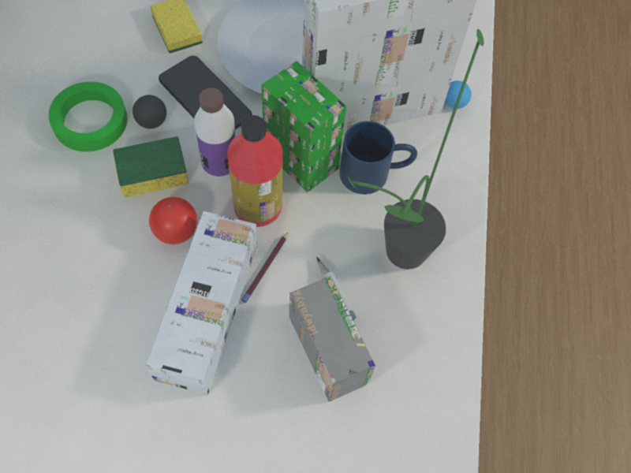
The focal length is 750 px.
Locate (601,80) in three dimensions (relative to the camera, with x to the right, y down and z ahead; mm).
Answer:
(779, -426, 2050)

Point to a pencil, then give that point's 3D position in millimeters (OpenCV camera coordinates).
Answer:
(264, 269), at (-69, 44, 1014)

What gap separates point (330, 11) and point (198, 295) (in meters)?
0.377

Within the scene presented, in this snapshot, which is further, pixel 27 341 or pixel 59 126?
pixel 59 126

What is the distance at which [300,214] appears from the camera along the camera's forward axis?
3.486ft

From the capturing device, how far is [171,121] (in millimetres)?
1125

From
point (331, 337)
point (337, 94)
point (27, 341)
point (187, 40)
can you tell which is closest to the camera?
point (331, 337)

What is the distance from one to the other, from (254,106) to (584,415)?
1017mm

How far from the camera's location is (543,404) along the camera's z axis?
1.636m

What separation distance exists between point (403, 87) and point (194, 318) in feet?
1.436

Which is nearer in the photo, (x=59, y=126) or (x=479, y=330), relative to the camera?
(x=479, y=330)

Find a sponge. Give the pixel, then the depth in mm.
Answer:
(151,166), 1044 mm

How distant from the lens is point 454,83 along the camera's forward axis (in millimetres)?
1127

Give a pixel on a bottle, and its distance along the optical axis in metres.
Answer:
(255, 173), 0.928 metres

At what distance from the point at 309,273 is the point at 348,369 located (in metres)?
0.186

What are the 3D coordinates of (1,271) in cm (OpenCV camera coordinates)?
(-42.0, 4.7, 100.5)

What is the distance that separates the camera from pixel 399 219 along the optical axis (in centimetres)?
98.2

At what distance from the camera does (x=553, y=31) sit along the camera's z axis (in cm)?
212.1

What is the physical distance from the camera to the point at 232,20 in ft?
3.932

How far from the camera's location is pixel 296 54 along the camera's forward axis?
46.74 inches
